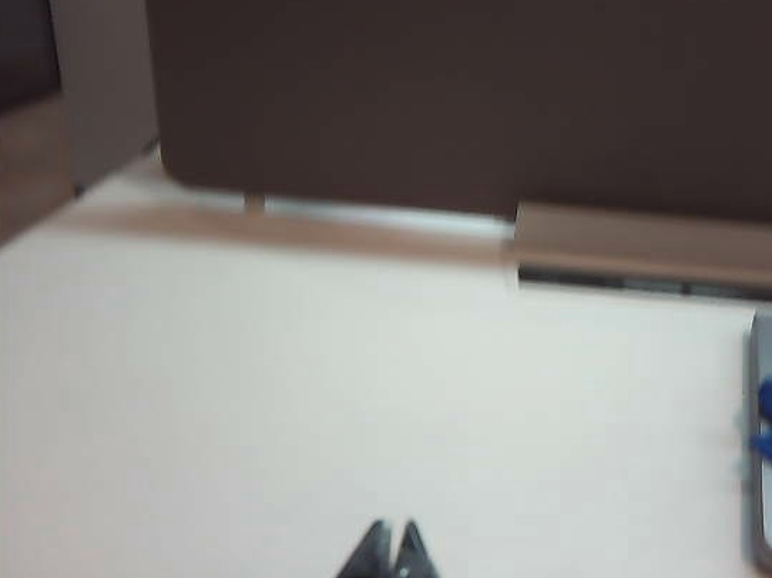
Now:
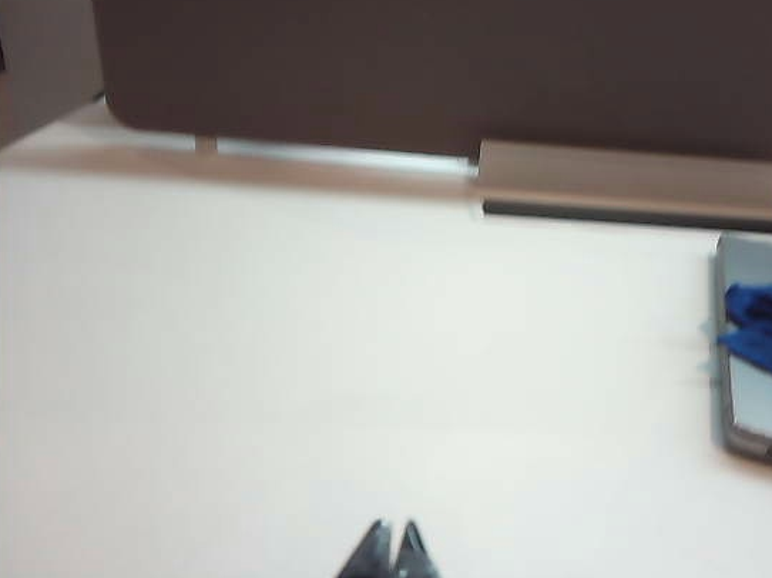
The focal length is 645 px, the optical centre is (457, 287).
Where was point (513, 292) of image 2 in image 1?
[547, 375]
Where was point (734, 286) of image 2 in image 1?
[767, 382]
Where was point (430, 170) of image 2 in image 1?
[468, 229]
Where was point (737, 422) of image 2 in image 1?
[767, 540]
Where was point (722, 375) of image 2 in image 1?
[754, 480]
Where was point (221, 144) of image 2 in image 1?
[269, 202]
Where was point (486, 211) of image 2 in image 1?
[521, 277]
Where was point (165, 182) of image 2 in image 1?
[215, 246]
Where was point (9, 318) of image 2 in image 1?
[71, 400]
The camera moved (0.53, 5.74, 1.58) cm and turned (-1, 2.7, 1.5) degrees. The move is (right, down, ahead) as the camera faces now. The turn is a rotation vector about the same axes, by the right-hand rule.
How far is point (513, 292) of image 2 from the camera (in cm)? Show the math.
Match in image 1: (547, 375)
Lens distortion: small
With the camera's turn undone = (547, 375) rotated by (1, -2.7, -1.5) degrees = (518, 361)
Disparity in y = 361 - 292 = 69 px
Pixels from centre = 361 - 287 = 74 px
Depth = (focal length * move down - pixels from centre * move ahead) / disparity = (645 * 5.74 - 74 * 1.58) / 69 = (3702.3 - 116.92) / 69 = 3585.38 / 69 = 52.0 cm
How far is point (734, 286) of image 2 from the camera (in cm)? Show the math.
Match in image 1: (767, 382)
Lens distortion: small
With the camera's turn undone = (767, 382) rotated by (1, -2.7, -1.5) degrees = (732, 361)
Disparity in y = 361 - 286 = 75 px
Pixels from centre = 361 - 287 = 74 px
Depth = (focal length * move down - pixels from centre * move ahead) / disparity = (645 * 5.74 - 74 * 1.58) / 75 = (3702.3 - 116.92) / 75 = 3585.38 / 75 = 47.8 cm
